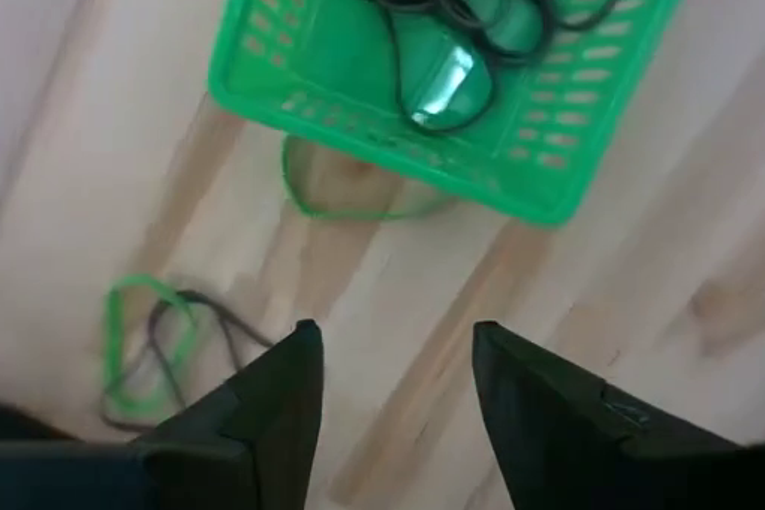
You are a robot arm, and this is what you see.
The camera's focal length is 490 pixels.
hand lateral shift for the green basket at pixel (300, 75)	0.032m left
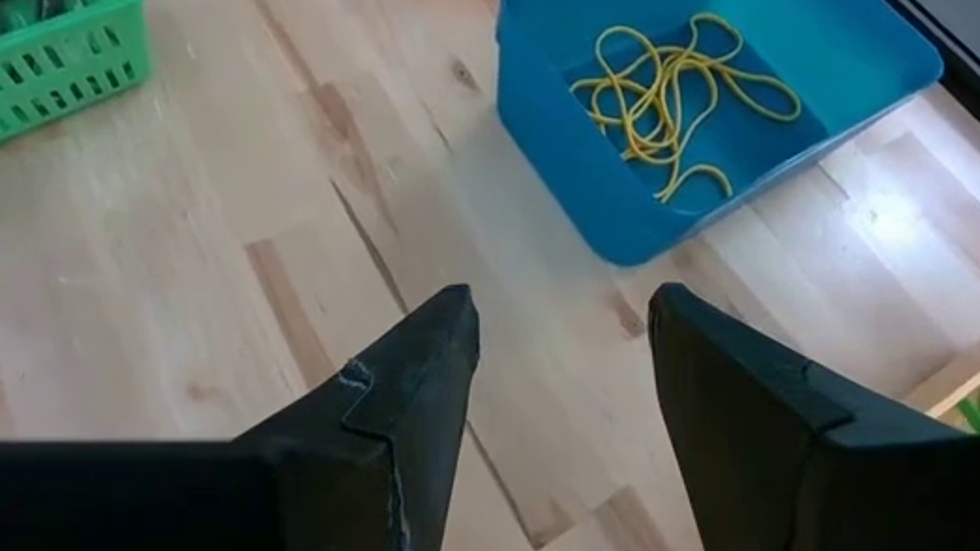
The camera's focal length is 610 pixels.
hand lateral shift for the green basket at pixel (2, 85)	0.198m left
